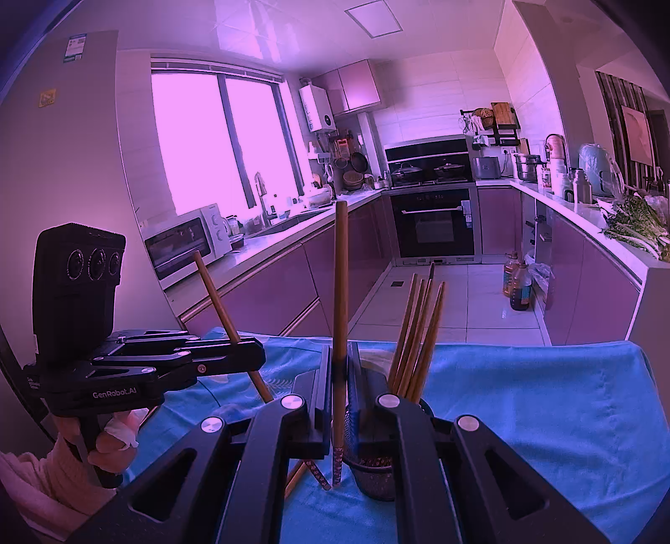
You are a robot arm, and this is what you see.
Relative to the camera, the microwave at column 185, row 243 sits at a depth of 90.4 cm.
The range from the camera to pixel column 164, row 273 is 83.2 cm.
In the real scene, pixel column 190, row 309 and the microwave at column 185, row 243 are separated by 33.4 cm, point to point.
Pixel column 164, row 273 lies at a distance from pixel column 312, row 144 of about 198.9 cm.
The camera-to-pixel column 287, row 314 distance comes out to 116.8 cm.
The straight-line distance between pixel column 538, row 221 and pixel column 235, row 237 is 180.5 cm.
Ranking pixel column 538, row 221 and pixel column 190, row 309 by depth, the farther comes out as pixel column 538, row 221.
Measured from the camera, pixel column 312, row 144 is 222.1 cm away.
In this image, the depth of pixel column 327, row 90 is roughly 222.2 cm.
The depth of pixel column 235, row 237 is 123.7 cm.
